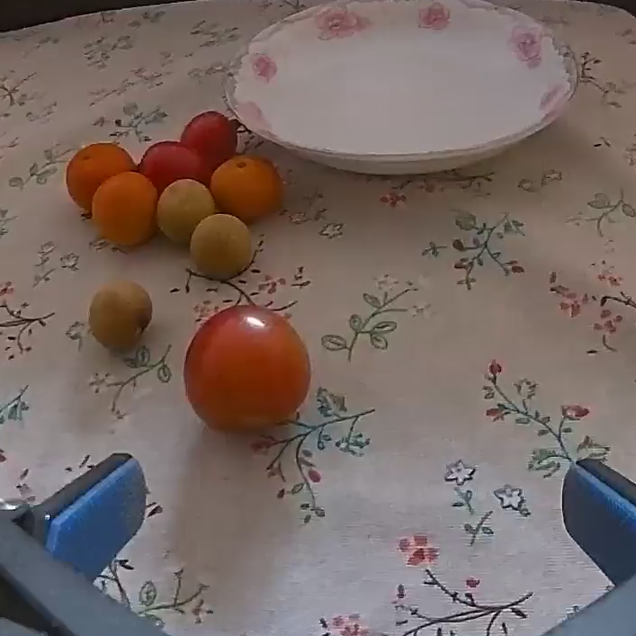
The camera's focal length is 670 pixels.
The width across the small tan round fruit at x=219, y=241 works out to 2.7 centimetres.
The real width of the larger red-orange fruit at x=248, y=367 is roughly 4.2 centimetres.
